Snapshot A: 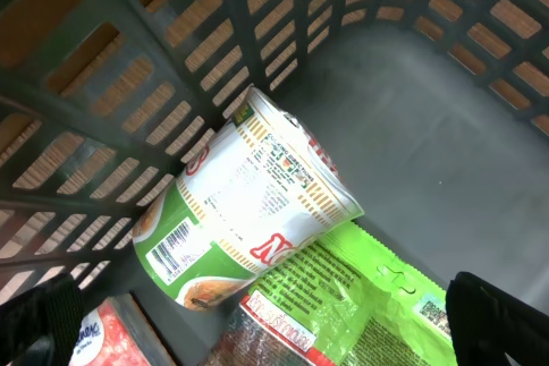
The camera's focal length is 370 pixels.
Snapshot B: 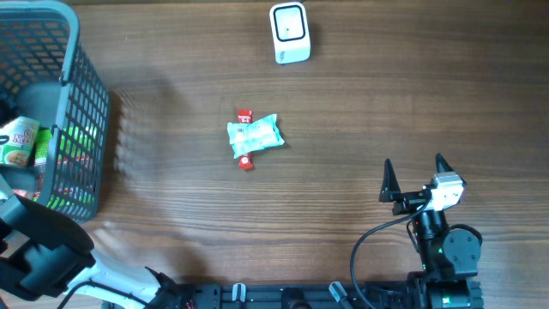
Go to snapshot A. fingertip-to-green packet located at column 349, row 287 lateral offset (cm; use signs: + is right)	5.4
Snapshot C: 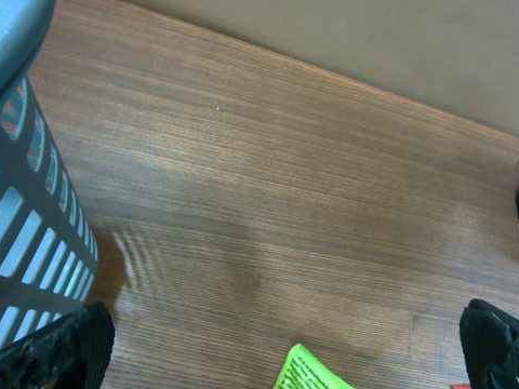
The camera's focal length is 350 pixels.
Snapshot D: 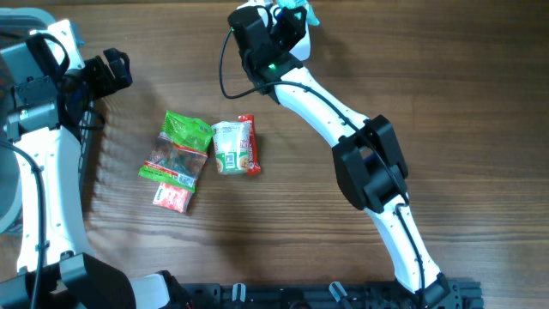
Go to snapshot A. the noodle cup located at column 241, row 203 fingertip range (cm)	8.8
